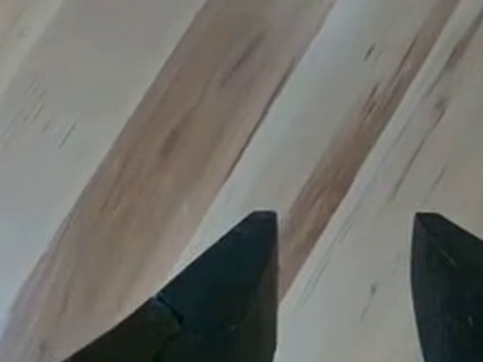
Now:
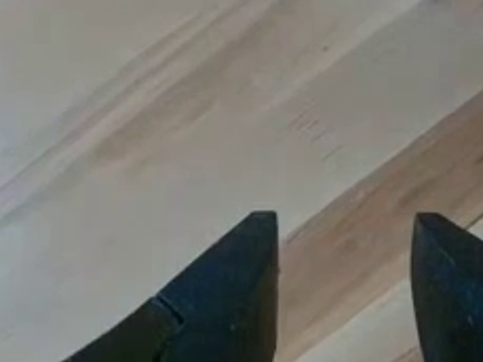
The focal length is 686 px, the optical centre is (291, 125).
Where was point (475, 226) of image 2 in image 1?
[250, 146]
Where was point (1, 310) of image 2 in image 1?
out of view
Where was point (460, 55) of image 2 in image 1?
out of view
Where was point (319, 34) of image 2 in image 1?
[7, 24]
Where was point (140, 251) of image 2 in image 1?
out of view
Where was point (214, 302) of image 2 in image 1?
on the gripper
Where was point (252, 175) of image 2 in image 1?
out of view
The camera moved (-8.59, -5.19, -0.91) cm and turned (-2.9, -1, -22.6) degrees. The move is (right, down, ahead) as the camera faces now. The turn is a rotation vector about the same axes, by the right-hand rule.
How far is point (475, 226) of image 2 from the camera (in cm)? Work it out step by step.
In image 1: (250, 146)
Lens distortion: small
Corrected for the turn = (250, 146) rotated by (2.9, 1, 22.6) degrees = (264, 97)
Disparity in x = 264 - 475 = -211 px
Pixels from centre = 264 - 291 = -27 px
Depth = (focal length × move right - pixels from centre × move ahead) / disparity = (686 × (-8.59) - (-27) × (-0.91)) / (-211) = (-5892.74 - 24.57) / (-211) = -5917.31 / (-211) = 28.0 cm
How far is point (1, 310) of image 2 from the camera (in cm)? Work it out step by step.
In image 1: out of view, so can't triangulate
Estimated depth ≈ 24.9 cm
